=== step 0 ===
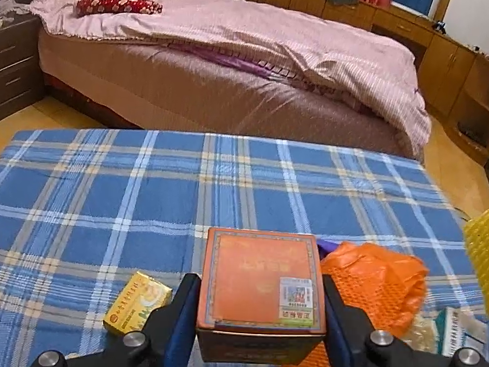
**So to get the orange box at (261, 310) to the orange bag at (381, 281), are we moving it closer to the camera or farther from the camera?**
farther

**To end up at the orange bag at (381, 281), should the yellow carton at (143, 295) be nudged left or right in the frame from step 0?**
right

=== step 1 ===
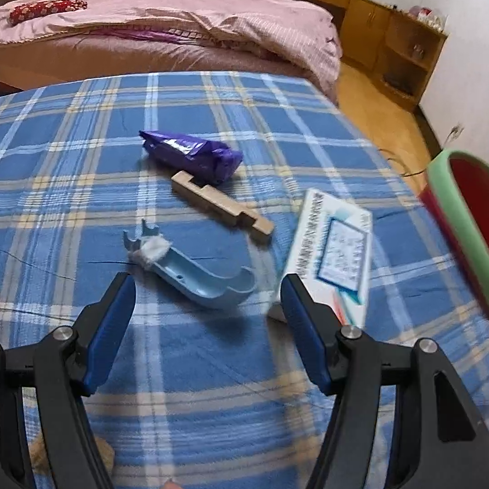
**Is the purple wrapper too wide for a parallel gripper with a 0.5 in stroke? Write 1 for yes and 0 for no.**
1

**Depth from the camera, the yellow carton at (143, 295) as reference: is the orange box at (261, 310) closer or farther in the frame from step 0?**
closer

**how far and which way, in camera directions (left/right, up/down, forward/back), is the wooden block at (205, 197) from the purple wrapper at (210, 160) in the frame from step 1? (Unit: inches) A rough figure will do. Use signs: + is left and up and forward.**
+0, -1, +0

